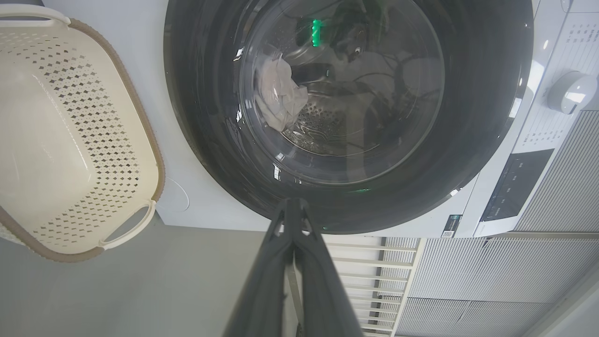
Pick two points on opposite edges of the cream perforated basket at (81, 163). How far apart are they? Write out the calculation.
Real size ≈ 29.3 cm
Edge pixels: (81, 23), (81, 260)
Apparent size = 260 - 23 = 237 px
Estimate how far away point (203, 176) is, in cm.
43.4
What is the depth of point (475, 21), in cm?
23.6
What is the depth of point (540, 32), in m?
0.240
